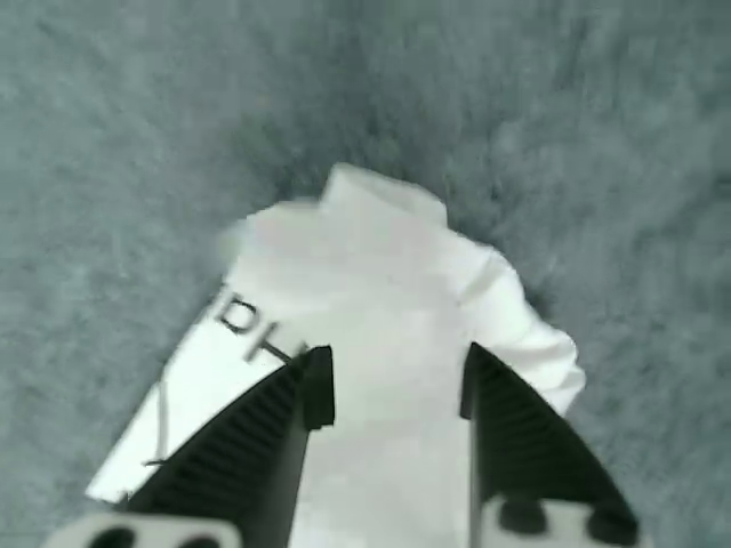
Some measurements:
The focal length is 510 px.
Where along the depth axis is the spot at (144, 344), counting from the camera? 21.4 centimetres
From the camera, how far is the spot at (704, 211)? 18.8 centimetres
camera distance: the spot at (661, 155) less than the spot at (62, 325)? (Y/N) Y
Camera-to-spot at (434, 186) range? 19.9 centimetres
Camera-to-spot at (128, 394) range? 21.5 centimetres
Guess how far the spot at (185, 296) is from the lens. 21.1 centimetres
